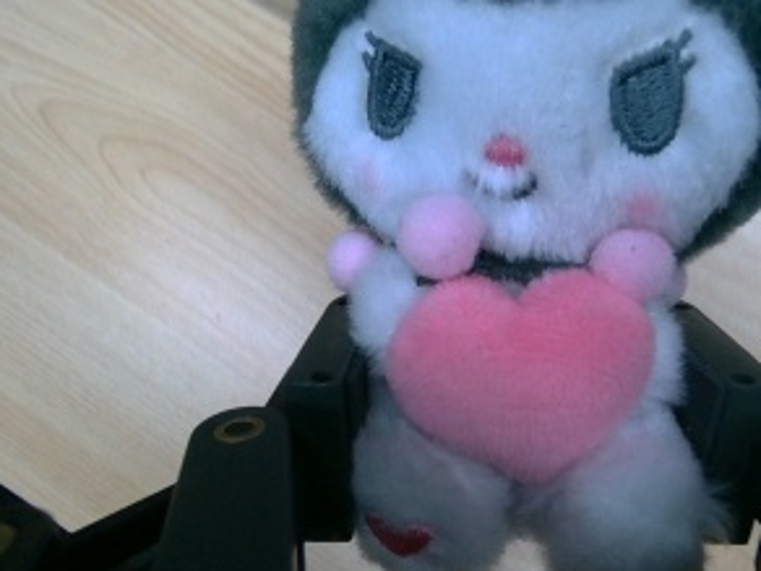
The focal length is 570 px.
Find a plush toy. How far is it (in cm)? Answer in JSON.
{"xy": [548, 139], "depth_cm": 6.6}
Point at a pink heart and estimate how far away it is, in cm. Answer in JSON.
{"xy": [517, 371], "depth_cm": 6.7}
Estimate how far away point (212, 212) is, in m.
0.218
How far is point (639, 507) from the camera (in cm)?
6.6
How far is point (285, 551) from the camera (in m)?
0.050
